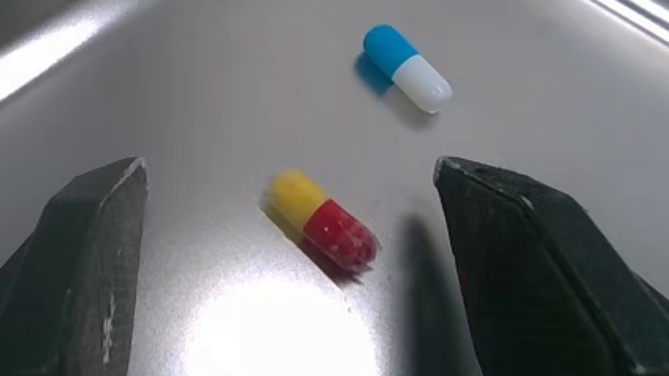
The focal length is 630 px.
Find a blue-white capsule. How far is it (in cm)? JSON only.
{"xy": [395, 57], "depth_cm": 11.7}
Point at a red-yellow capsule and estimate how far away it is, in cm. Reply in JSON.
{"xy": [297, 200], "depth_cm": 10.0}
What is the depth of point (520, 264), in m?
0.076
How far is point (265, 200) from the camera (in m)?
0.109
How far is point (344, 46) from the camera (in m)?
0.131
